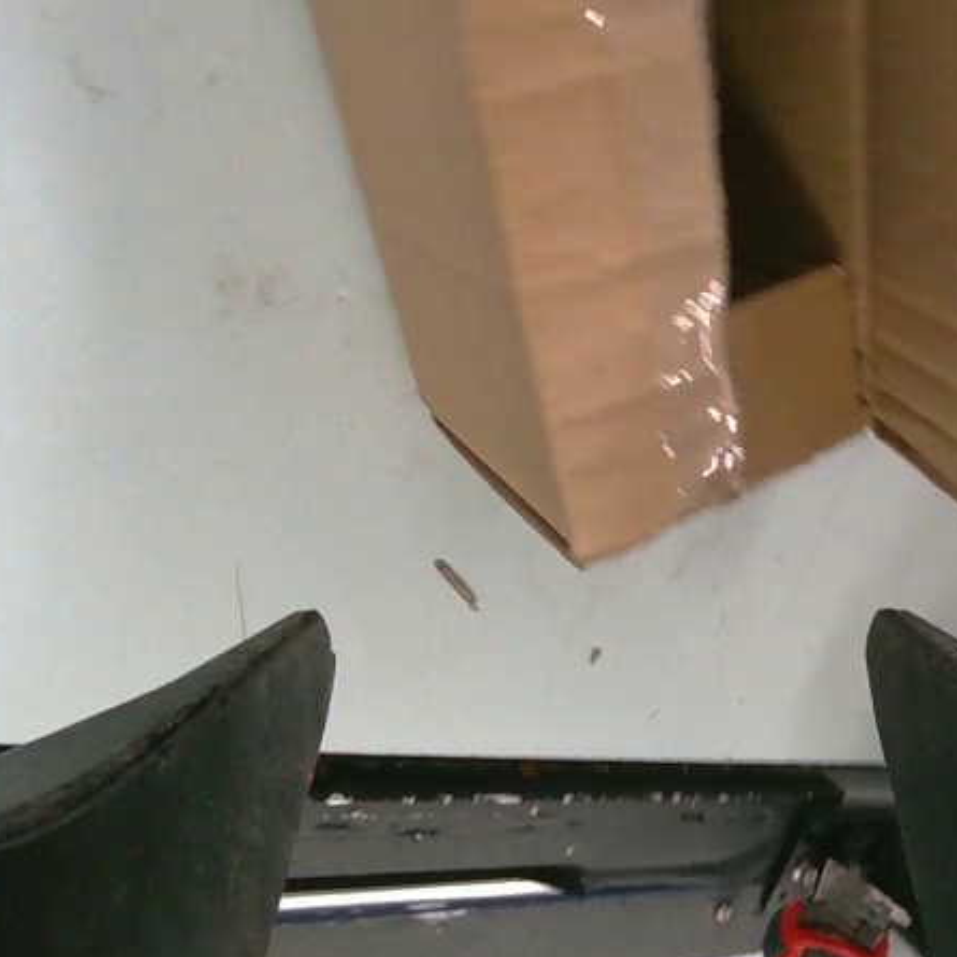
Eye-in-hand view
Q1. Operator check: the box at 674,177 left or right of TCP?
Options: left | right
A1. right

